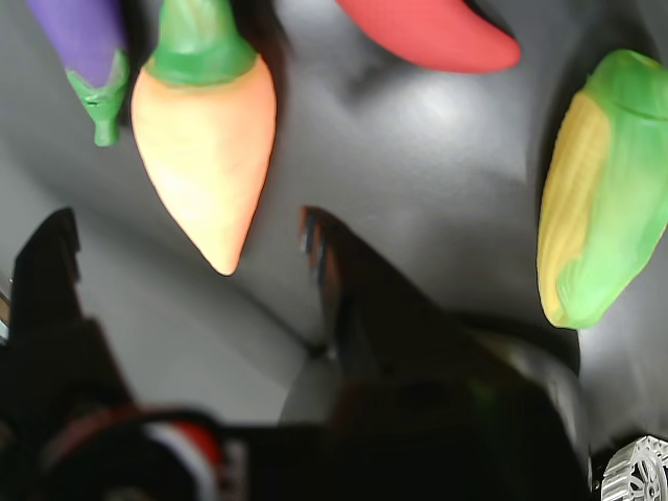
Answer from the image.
- What's the depth of the tapered orange plastic carrot at column 205, row 136 in this frame?
- around 0.140 metres
- What's the depth of the surface at column 102, row 112 in this frame?
- around 0.167 metres
- What's the depth of the surface at column 291, row 246 in this frame?
- around 0.221 metres
- What's the depth of the surface at column 640, row 258 in this frame?
- around 0.126 metres
- What's the depth of the surface at column 488, row 277 in this frame?
- around 0.205 metres
- What's the depth of the surface at column 269, row 232 in this frame?
- around 0.219 metres
- How far off is the surface at column 129, row 277 from whoever took this picture?
- around 0.270 metres
- How much distance separates the camera from the surface at column 230, row 199?
- around 0.171 metres
